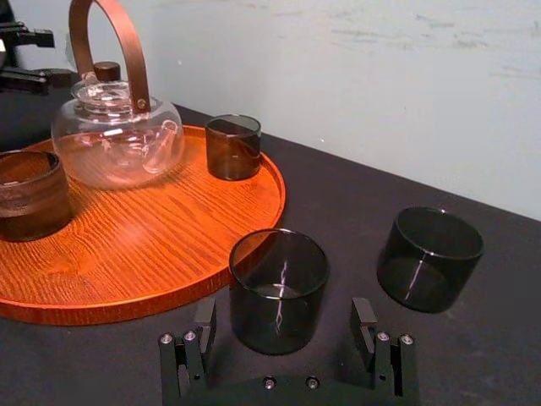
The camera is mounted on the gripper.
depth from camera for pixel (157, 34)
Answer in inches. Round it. approximately 24 inches
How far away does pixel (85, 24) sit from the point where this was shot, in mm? approximately 360 millimetres
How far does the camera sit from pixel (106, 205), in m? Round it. approximately 0.35 metres
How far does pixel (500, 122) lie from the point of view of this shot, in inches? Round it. approximately 15 inches
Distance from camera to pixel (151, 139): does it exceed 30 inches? no
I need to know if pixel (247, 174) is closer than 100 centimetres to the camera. yes
